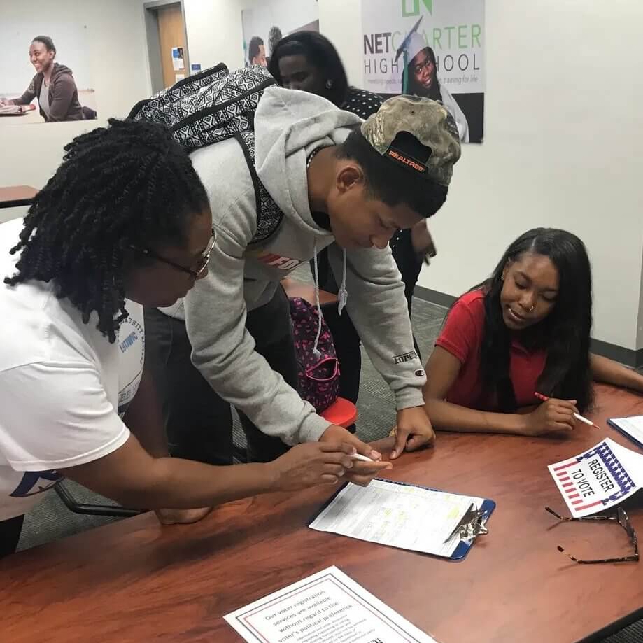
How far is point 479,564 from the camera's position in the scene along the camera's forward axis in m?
1.06

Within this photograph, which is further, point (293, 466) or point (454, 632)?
point (293, 466)

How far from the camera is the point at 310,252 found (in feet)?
4.49

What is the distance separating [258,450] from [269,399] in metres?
0.46

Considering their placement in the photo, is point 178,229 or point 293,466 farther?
point 293,466

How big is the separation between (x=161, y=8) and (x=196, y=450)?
6457mm

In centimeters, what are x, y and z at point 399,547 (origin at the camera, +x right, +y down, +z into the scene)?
(12, 36, 111)

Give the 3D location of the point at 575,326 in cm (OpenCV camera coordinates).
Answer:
(62, 1, 172)

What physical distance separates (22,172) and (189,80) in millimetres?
5923

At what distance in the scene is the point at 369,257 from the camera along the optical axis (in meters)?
1.53

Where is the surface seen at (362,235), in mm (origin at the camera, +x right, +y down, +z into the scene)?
(72, -153, 1239)

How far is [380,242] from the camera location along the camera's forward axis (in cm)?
127

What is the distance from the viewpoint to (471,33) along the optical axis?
378 cm

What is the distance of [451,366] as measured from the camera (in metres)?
1.70

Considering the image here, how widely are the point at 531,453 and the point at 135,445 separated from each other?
83cm

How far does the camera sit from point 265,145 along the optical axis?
1.20 metres

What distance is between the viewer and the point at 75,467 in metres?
0.93

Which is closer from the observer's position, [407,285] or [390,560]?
[390,560]

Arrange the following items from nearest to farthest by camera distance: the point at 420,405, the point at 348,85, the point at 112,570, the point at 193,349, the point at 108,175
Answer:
the point at 108,175, the point at 112,570, the point at 193,349, the point at 420,405, the point at 348,85

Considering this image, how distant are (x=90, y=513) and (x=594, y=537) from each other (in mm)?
1728

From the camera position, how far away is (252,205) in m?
1.20

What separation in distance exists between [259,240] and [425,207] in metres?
0.31

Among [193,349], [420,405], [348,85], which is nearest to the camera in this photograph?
[193,349]
